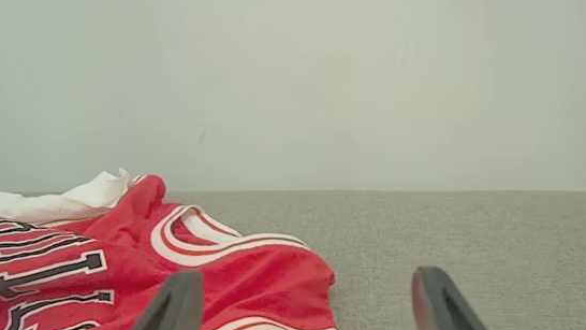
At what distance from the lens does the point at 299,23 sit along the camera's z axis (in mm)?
633

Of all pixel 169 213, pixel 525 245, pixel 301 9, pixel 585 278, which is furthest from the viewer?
pixel 301 9

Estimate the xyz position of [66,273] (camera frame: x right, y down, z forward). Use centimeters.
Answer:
(-13.1, 6.2, 30.4)

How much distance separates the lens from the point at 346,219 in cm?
42.8

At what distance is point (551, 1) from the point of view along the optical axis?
60.5 cm

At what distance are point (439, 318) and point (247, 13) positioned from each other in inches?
22.94

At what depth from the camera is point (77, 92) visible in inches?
26.71

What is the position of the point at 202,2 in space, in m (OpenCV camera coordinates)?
(-0.099, -0.176, 0.636)

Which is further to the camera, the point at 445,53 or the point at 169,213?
the point at 445,53

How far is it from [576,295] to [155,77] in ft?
1.71

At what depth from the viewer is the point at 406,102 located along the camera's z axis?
25.61 inches

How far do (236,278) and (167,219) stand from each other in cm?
13.0

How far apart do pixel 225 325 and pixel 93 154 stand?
50.7 centimetres

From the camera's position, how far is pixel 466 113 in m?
0.65

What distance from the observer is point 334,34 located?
2.083 ft

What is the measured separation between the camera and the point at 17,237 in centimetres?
33.0

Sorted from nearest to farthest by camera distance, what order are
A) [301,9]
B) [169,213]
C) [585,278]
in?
[585,278] < [169,213] < [301,9]

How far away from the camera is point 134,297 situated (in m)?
0.31

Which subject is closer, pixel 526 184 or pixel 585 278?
pixel 585 278

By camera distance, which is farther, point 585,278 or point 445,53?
point 445,53

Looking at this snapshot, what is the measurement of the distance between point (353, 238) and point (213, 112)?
33.5 centimetres

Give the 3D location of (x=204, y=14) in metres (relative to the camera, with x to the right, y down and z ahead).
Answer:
(-0.098, -0.164, 0.639)

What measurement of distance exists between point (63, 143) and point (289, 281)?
1.657 feet
